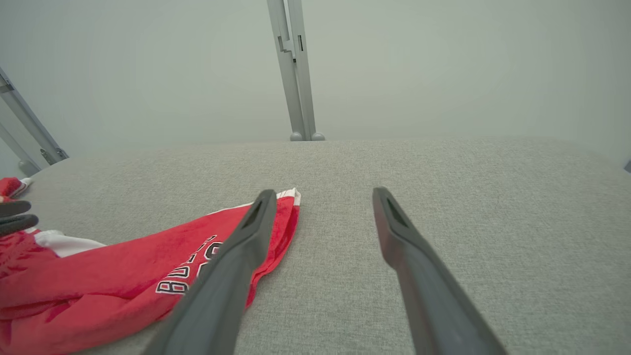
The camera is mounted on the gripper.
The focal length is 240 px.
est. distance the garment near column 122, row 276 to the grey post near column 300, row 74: 58 cm
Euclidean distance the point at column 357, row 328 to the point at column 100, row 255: 23 cm
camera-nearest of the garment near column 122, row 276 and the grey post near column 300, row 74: the garment
